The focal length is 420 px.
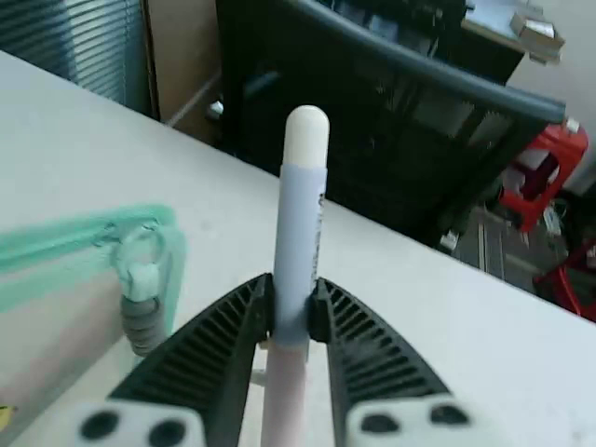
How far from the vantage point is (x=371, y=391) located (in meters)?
0.083

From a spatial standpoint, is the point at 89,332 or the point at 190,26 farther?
the point at 190,26

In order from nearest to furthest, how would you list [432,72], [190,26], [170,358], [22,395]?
[170,358]
[22,395]
[432,72]
[190,26]

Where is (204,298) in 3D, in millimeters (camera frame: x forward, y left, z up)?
(406, 99, -72)

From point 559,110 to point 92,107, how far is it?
1.906 feet

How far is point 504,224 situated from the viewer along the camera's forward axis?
6.727 ft

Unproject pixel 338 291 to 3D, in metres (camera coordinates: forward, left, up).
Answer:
(0.128, -0.010, -0.021)

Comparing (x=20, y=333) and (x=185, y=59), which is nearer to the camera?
(x=20, y=333)

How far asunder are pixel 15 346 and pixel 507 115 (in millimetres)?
550

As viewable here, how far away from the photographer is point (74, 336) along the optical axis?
0.347m

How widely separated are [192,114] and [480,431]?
1.665 metres

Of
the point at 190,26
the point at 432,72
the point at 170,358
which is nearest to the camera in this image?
the point at 170,358

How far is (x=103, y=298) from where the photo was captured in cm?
37.9

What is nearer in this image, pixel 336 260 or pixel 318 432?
pixel 318 432

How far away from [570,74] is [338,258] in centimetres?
199.4

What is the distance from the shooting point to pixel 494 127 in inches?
20.98

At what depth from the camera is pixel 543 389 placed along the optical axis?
447mm

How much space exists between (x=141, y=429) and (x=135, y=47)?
133.7cm

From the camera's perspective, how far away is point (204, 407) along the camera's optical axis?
3.16 inches

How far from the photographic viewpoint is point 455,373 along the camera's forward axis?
42.8 cm

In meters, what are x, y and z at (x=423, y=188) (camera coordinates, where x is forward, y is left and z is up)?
(0.668, -0.186, 0.056)

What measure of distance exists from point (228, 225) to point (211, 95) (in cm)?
141.0

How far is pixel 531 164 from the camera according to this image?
2053mm
